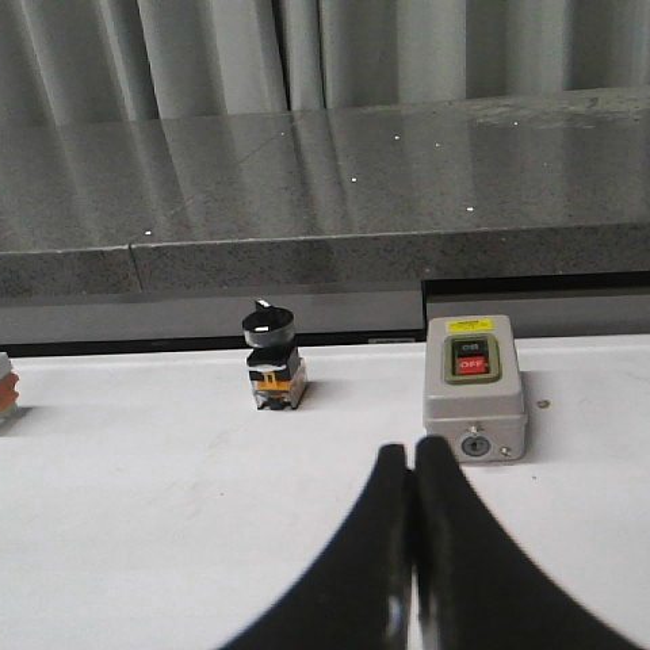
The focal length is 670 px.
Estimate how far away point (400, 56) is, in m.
1.09
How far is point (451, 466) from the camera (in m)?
0.10
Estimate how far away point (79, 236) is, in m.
0.55
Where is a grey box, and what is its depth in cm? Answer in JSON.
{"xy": [475, 386], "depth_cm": 38.2}
